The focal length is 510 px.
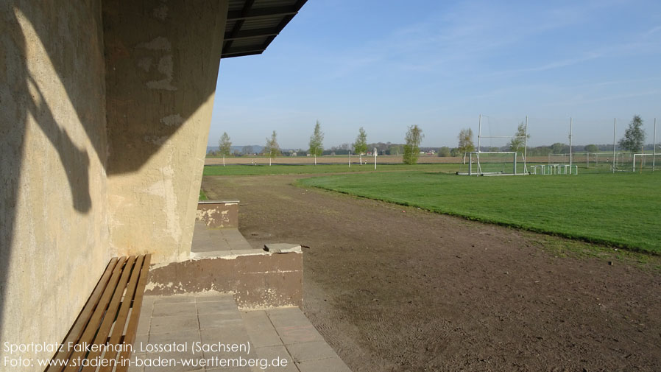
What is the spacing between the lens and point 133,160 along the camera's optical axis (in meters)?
5.73

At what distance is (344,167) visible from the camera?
5322 centimetres

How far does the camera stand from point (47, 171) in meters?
3.09

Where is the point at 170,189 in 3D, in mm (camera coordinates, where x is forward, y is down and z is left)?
(5980, 43, 1891)

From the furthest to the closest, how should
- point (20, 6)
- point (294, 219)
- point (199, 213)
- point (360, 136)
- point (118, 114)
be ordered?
point (360, 136) → point (294, 219) → point (199, 213) → point (118, 114) → point (20, 6)

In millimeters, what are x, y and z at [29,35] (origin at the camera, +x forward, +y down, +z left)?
(2750, -816, 1633)

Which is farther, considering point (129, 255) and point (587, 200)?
point (587, 200)

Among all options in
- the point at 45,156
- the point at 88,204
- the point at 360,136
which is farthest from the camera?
the point at 360,136

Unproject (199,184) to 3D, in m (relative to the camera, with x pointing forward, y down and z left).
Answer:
(6.10, -0.02, 1.58)

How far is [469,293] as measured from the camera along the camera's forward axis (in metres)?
6.84

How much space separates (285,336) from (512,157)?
36891mm

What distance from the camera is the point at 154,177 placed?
232 inches

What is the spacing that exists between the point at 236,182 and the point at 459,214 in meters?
17.6

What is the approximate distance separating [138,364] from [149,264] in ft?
6.64

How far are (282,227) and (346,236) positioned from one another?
2.06 meters

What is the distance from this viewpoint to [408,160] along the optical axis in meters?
60.1

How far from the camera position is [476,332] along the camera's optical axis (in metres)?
5.35

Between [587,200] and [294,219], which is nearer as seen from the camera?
[294,219]

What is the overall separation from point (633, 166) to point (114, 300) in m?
44.5

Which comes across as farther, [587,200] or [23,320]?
[587,200]

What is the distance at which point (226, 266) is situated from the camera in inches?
239

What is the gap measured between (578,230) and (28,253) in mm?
11543

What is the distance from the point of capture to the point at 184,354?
4.07 meters
